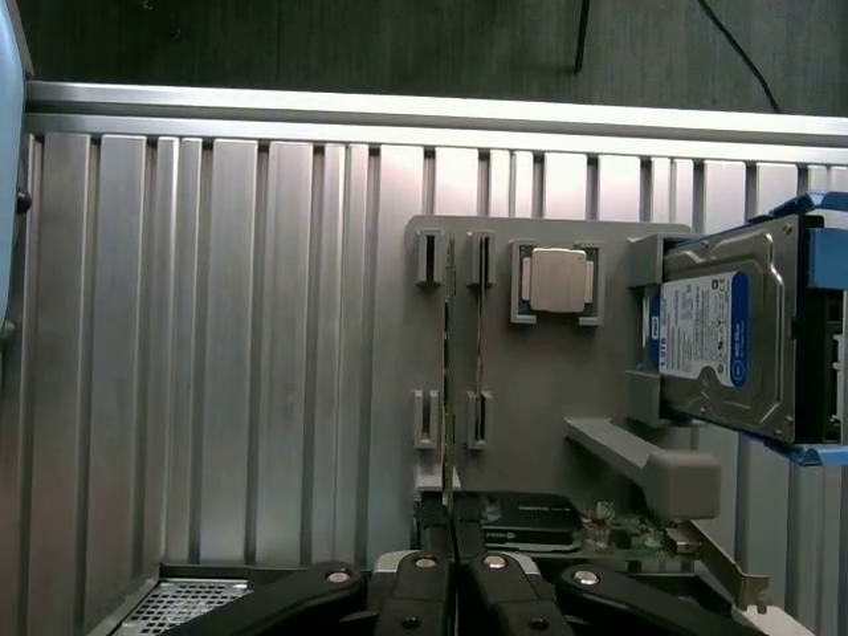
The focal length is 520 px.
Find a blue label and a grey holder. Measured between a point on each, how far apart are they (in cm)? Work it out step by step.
Blue label: pixel (740, 281), depth ~ 26.0 cm
Grey holder: pixel (679, 482), depth ~ 23.2 cm
Gap in the image plane ~ 10.3 cm
Depth gap = 26.0 - 23.2 = 2.8 cm
Straight-line distance = sqrt(gap in the image plane**2 + depth gap**2) = sqrt(10.3**2 + 2.8**2) = 10.7 cm
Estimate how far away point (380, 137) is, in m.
0.376
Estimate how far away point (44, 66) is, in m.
1.182
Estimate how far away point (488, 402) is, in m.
0.348
